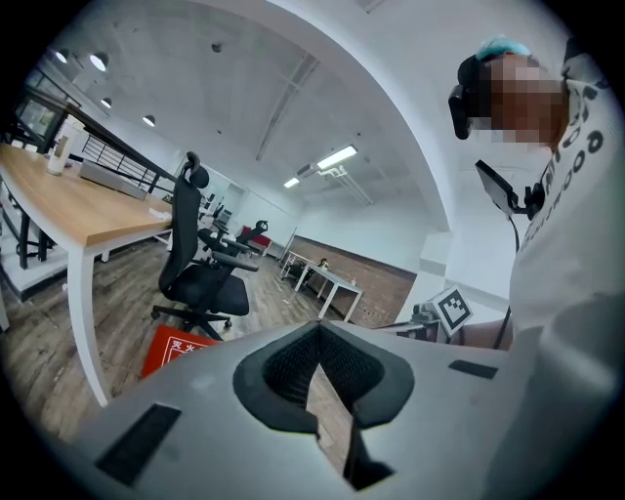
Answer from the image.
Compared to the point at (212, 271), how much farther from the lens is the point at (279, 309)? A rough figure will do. 1.1 metres.
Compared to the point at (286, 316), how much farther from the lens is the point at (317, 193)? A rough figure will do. 3.3 metres.
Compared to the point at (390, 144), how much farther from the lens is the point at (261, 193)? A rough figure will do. 3.3 metres.
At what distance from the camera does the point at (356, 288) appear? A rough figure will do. 2.9 metres.
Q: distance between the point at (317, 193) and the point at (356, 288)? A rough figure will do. 3.8 metres.
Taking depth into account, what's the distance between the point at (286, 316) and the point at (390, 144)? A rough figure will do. 3.3 metres.
